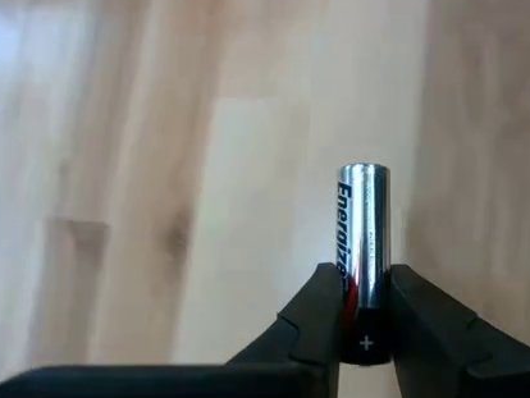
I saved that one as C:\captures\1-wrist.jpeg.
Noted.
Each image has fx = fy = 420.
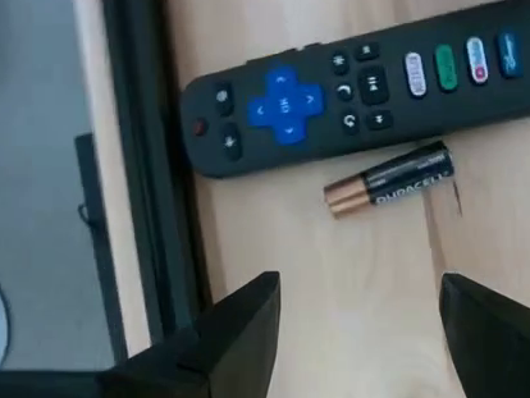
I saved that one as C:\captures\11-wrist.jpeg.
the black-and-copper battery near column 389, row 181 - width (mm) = 13
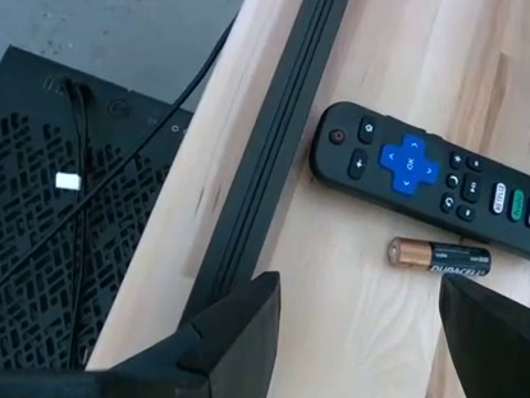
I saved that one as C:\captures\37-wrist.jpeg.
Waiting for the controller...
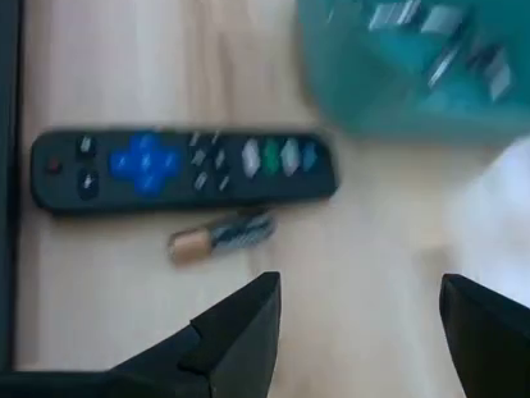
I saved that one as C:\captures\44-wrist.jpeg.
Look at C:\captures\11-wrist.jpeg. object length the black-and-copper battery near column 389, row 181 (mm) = 48
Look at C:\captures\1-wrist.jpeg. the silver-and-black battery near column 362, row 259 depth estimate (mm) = 98
